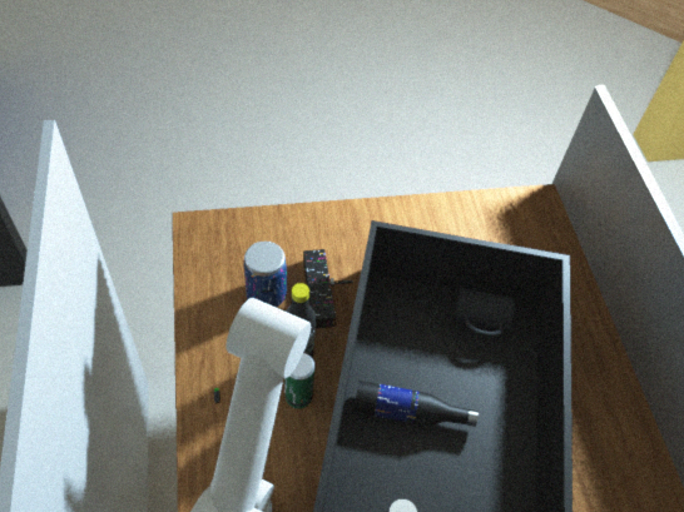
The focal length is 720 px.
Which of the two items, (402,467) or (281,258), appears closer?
(402,467)

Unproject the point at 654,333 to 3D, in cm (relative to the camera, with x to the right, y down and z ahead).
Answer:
(60.7, 15.1, 138.1)

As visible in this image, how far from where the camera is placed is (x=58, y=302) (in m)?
1.292

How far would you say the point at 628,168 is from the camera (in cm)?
142.3

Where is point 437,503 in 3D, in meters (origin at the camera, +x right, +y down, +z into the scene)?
(0.172, 0.444, 1.280)

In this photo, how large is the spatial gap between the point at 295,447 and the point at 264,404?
1.438 feet

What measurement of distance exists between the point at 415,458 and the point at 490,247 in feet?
1.427

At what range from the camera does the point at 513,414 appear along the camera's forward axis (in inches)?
54.71

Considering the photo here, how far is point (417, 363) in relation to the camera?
1443mm

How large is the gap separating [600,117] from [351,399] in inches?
31.21

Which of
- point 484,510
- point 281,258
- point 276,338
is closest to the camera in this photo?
point 276,338

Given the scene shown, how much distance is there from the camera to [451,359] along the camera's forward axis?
1.452 meters

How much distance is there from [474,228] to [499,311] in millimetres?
276

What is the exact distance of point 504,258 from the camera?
144.0cm

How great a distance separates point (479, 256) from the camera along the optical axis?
1.448 meters

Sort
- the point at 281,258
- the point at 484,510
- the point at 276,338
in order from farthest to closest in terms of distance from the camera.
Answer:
the point at 281,258
the point at 484,510
the point at 276,338

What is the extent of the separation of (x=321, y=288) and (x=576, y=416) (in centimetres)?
56.9

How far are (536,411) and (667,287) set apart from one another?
34.1 centimetres

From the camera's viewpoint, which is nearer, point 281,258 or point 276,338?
point 276,338

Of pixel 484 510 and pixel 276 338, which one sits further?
pixel 484 510

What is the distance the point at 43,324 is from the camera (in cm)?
118.5

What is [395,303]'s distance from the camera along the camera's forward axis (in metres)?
1.523

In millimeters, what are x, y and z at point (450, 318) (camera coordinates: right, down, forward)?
(229, 133, 1510)
